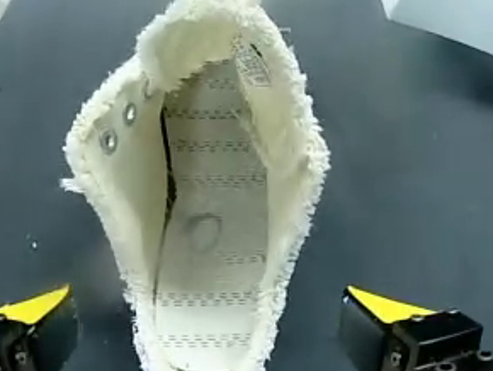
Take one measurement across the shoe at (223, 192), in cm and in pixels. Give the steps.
Real size: about 9.6 cm
Endpoints: (108, 242), (327, 148)
Size in pixels = sqrt((327 - 108)^2 + (242 - 148)^2) = 238 px
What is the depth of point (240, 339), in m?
0.186
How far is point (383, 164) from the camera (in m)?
0.242
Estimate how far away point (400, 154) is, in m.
0.247
